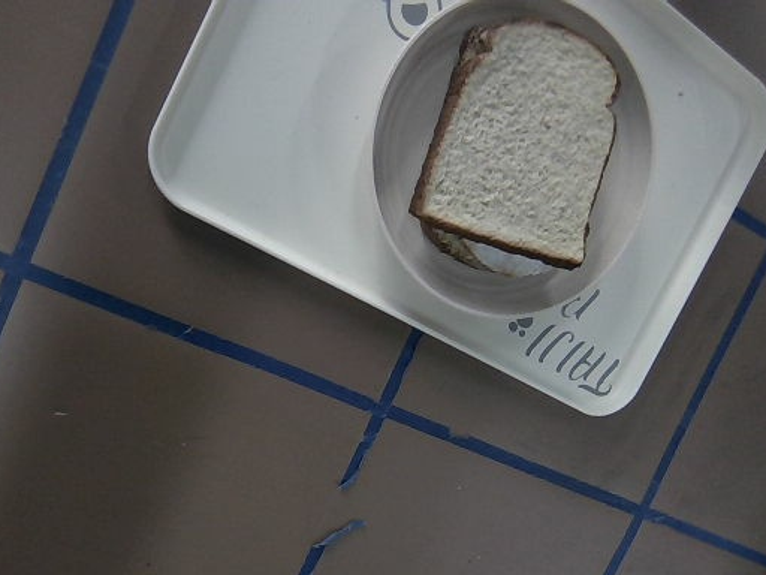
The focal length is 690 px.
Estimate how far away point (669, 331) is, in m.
0.522
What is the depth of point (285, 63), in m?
0.402
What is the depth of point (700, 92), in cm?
48.3
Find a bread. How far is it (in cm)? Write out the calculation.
Location: (519, 150)
Edges: (442, 111), (605, 161)
Size in pixels = √((605 - 442)² + (161 - 111)²) = 170 px
Real size ≈ 10.3 cm
Distance = focal length · real size / size in pixels = 690 · 10.3 / 170 = 41.8 cm
